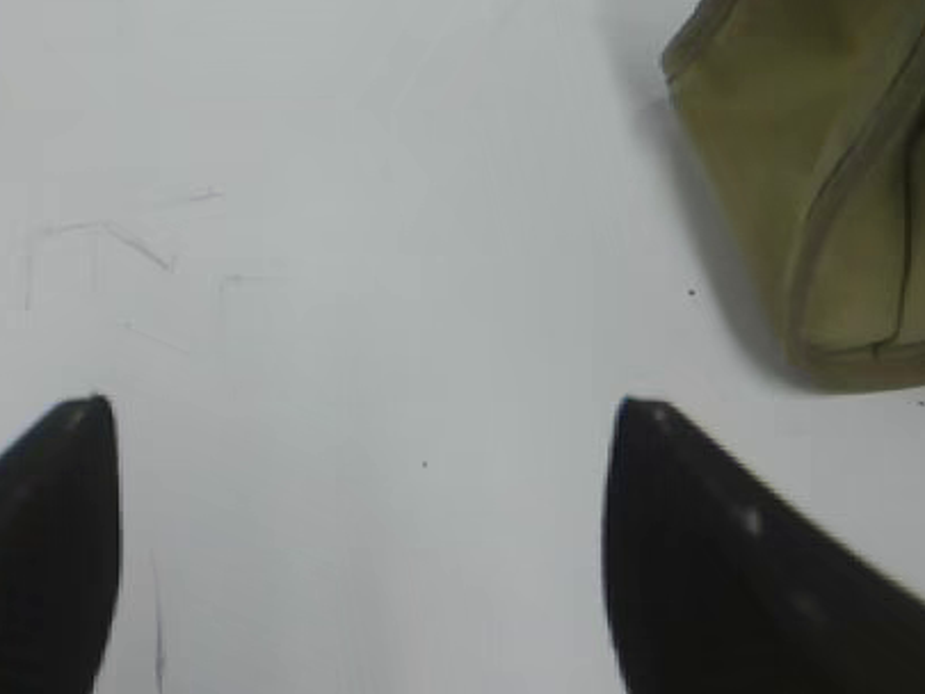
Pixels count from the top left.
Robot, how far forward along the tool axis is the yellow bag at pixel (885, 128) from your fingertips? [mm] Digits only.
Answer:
161
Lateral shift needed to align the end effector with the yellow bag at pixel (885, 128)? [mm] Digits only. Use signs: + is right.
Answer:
129
